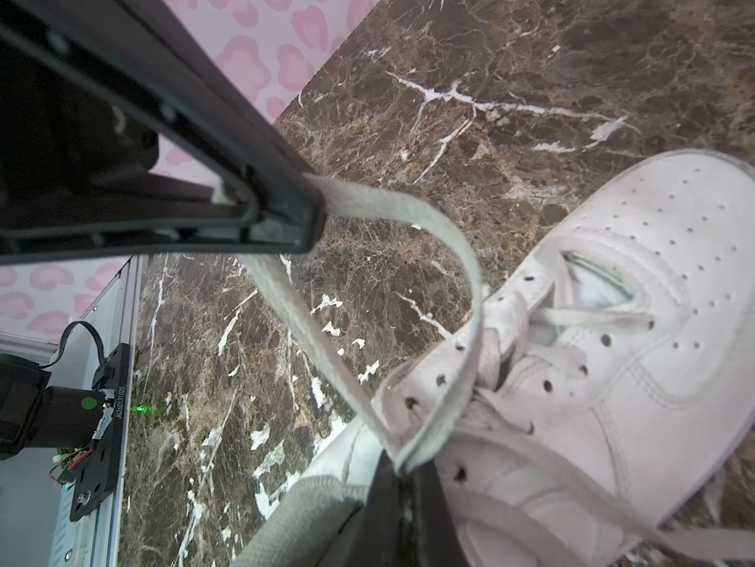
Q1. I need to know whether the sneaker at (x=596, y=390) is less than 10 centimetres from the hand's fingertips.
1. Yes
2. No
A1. 1

